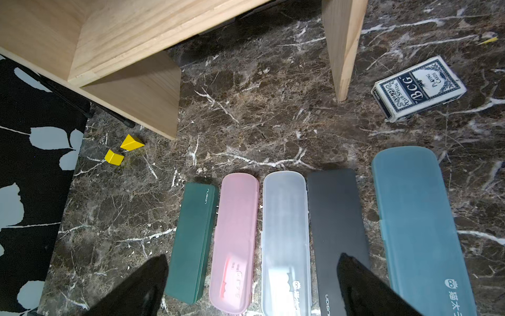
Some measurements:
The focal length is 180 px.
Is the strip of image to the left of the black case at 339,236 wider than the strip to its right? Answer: yes
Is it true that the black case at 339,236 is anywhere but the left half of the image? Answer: yes
